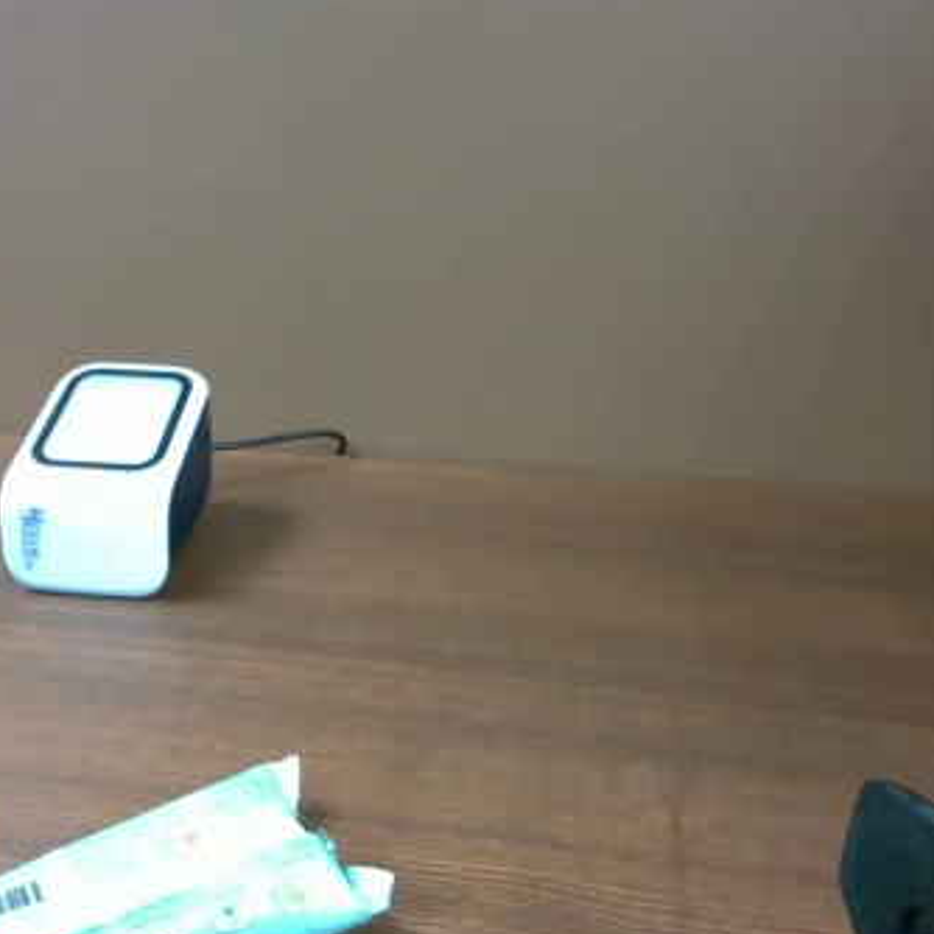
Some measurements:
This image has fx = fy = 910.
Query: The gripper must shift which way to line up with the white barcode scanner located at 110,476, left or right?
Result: It's left for the white barcode scanner located at 110,476.
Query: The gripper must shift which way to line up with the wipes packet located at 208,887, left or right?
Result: It's left for the wipes packet located at 208,887.
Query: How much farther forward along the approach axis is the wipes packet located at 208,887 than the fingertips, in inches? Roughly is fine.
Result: 5 inches more.
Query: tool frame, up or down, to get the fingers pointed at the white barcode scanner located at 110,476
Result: In gripper coordinates, pointing straight at the white barcode scanner located at 110,476 requires the gripper to move down.
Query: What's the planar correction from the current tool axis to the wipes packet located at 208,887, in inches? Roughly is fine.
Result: The in-plane displacement from the gripper axis to the wipes packet located at 208,887 amounts to 2 inches to the left and 6 inches down.
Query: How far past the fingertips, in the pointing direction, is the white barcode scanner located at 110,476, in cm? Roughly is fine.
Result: About 34 centimetres, forward only.
